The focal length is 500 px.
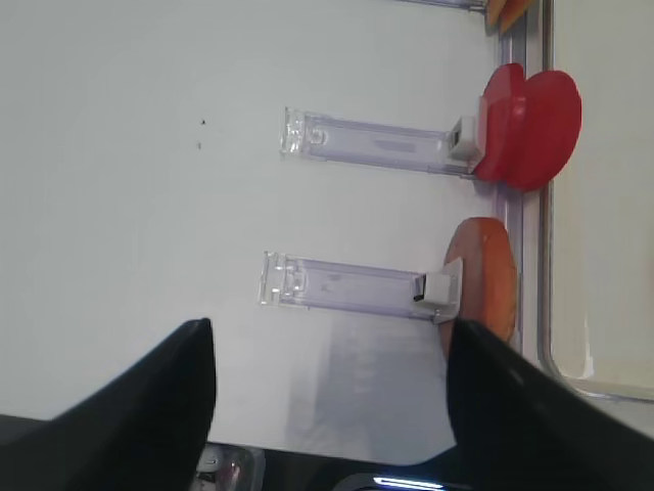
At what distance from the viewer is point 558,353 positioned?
35.8 centimetres

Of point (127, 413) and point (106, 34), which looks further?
point (106, 34)

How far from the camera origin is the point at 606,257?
1.232ft

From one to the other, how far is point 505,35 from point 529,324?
235 millimetres

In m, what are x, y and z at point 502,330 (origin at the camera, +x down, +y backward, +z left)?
(0.057, -0.264, -0.091)

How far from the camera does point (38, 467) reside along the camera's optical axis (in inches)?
2.43

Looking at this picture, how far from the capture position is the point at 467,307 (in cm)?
29.0

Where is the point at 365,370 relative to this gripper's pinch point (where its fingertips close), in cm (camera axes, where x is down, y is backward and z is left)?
(7.4, -22.6, -2.5)

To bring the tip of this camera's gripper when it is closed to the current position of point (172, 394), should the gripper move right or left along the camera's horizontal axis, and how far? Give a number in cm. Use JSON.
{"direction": "left", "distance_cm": 2.9}

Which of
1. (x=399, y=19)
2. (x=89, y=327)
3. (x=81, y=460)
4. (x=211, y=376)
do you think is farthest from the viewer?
(x=399, y=19)

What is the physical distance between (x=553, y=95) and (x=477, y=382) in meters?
0.281

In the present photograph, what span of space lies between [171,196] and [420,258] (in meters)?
0.190

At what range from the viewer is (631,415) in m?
0.349

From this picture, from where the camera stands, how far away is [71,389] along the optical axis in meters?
0.338

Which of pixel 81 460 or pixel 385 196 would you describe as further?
pixel 385 196

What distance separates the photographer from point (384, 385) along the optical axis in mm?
346

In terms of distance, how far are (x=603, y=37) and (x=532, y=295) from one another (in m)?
0.228

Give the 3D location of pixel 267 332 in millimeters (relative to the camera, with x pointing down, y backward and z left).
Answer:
(77, -351, 43)

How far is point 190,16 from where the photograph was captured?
16.14 inches

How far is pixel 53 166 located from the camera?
374 millimetres

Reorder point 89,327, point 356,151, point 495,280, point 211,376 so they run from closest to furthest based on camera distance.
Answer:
point 211,376 → point 495,280 → point 89,327 → point 356,151

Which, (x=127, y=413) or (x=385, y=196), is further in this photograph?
(x=385, y=196)

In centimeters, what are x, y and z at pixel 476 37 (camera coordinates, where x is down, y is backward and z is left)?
(-15.3, -41.7, -12.3)

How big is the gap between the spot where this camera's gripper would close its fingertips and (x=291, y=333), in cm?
23.7

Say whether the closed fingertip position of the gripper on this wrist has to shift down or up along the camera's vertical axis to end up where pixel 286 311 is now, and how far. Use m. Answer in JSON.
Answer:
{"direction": "down", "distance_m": 0.035}

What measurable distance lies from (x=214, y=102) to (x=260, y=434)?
245mm

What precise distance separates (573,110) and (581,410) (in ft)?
0.911
